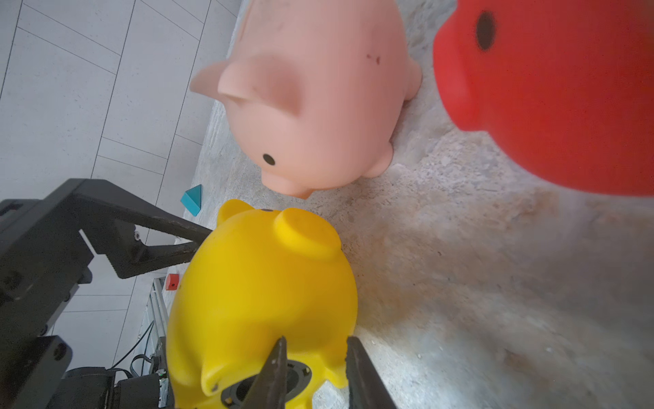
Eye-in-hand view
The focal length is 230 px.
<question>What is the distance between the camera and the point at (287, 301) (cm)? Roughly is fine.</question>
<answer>10</answer>
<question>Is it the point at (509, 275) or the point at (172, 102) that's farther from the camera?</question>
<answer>point at (172, 102)</answer>
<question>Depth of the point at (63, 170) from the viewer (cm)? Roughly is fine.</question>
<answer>48</answer>
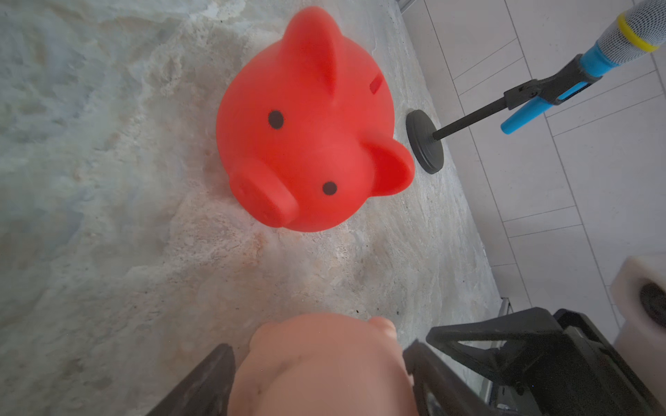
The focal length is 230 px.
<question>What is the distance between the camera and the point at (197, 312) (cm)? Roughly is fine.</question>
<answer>13</answer>
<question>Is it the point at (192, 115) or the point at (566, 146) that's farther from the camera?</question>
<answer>point at (566, 146)</answer>
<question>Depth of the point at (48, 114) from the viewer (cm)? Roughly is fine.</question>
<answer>11</answer>
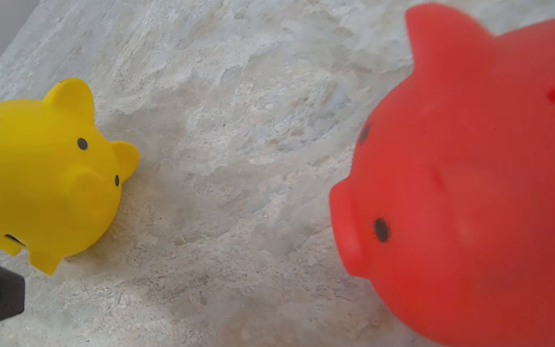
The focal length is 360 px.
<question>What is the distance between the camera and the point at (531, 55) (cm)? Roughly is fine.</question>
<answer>12</answer>
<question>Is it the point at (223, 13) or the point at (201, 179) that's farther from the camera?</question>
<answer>point at (223, 13)</answer>
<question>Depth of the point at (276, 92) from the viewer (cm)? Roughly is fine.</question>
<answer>29</answer>
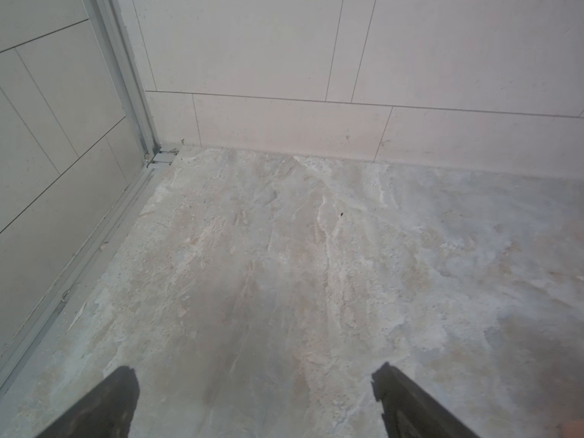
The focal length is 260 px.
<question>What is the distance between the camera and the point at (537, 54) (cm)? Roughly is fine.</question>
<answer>37</answer>
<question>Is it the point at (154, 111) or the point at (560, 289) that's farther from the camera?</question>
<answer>point at (154, 111)</answer>
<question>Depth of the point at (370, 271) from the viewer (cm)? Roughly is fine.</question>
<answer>28</answer>
